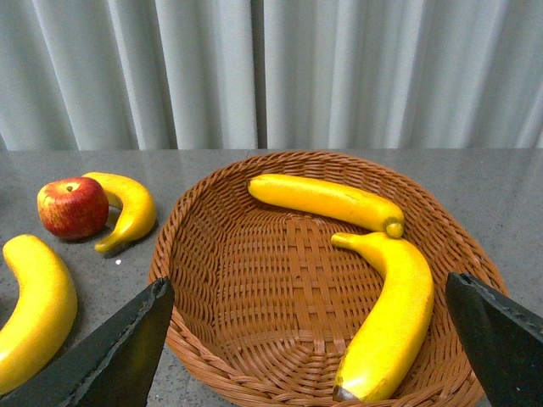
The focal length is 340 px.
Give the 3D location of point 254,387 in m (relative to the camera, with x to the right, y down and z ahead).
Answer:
(-0.009, 0.090, 0.168)

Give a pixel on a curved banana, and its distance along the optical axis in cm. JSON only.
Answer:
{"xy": [390, 315], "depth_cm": 22.8}

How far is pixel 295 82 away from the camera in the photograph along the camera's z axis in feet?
1.997

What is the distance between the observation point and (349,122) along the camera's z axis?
0.636 meters

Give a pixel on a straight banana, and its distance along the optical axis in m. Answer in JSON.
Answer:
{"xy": [327, 201], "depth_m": 0.380}

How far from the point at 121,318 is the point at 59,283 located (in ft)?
0.824

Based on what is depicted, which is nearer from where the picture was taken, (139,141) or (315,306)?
(315,306)

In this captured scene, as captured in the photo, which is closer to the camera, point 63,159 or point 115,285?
point 115,285

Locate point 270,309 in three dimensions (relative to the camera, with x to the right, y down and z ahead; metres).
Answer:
(-0.001, 0.086, 0.283)

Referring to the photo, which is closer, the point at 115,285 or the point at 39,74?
the point at 115,285

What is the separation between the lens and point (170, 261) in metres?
0.263

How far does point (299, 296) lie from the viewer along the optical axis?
29.7 centimetres

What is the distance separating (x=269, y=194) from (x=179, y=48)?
341mm

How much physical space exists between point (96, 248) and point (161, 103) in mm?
375

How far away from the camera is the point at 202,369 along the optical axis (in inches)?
6.82

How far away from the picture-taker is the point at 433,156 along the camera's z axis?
0.615m

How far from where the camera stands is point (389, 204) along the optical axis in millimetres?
340

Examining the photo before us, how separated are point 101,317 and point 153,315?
246 mm

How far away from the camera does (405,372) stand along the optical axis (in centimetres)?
20.5
